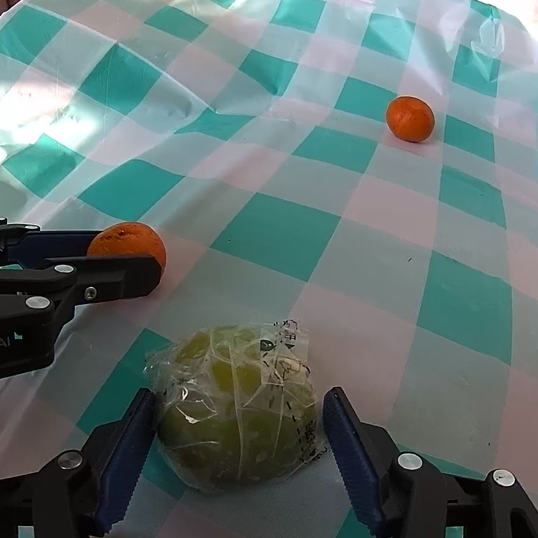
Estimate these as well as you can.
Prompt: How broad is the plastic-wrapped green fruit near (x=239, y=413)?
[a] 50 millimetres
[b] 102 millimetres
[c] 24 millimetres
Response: [a]

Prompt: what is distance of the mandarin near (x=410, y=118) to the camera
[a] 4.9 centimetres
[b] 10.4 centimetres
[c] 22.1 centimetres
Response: [c]

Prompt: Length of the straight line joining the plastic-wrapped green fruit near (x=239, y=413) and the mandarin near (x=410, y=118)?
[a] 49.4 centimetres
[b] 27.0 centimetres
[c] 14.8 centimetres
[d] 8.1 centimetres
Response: [b]

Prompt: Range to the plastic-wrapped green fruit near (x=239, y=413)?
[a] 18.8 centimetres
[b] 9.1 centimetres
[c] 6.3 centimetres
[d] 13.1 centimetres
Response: [b]

